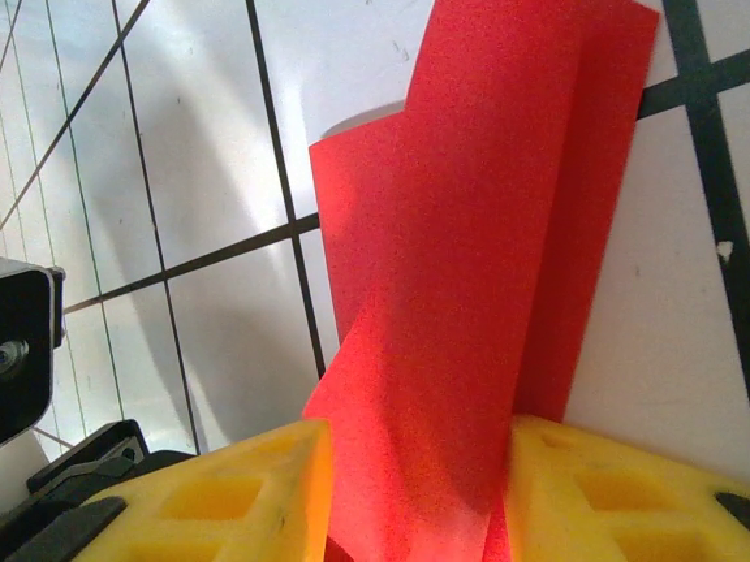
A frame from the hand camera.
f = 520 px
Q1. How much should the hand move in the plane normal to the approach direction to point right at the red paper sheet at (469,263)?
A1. It's 0.009 meters right and 0.032 meters up in the gripper's frame.

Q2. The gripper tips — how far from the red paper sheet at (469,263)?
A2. My estimate: 0.035 meters.

